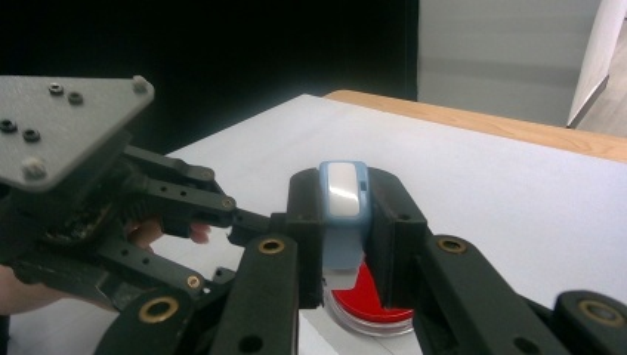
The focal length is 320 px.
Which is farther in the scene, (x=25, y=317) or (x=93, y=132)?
(x=25, y=317)

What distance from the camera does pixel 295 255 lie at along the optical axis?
0.220 ft

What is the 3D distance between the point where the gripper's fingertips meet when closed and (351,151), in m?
0.31

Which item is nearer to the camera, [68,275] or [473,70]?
[68,275]

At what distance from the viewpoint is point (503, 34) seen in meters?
1.40

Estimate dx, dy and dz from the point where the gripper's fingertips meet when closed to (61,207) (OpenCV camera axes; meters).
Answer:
(-0.103, 0.005, 0.007)

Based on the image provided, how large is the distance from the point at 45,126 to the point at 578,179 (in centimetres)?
39.1

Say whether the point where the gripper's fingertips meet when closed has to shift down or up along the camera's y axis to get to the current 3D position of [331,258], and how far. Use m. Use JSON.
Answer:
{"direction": "down", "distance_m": 0.018}

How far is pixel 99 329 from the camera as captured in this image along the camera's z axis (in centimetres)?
24.8

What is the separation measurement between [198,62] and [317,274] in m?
0.67

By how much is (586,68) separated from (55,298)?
1.81 m

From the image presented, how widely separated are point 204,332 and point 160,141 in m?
0.62

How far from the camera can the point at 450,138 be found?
404mm

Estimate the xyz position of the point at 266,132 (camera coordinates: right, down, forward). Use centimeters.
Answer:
(-7.3, -7.1, 51.3)

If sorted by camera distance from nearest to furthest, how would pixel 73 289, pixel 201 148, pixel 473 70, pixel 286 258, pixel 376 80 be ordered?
pixel 286 258, pixel 73 289, pixel 201 148, pixel 376 80, pixel 473 70

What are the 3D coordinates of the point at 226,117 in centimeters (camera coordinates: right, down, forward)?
(-19.3, -13.4, 72.2)

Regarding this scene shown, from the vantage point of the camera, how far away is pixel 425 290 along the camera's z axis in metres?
0.07

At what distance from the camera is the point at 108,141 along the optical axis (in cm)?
12.9

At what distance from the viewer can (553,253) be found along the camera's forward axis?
9.33 inches

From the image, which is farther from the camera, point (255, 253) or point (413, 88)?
point (413, 88)

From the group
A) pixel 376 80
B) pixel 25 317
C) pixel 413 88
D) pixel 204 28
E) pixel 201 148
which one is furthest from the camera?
pixel 413 88

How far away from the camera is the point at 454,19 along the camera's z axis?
58.83 inches

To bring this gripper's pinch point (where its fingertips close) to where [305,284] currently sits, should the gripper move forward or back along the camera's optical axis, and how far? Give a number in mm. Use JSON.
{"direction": "back", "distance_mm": 35}

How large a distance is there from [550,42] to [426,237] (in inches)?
65.44

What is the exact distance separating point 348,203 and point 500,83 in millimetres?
1714

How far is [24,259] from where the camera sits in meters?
0.13

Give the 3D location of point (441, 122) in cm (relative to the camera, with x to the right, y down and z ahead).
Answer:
(19.4, -8.3, 48.5)
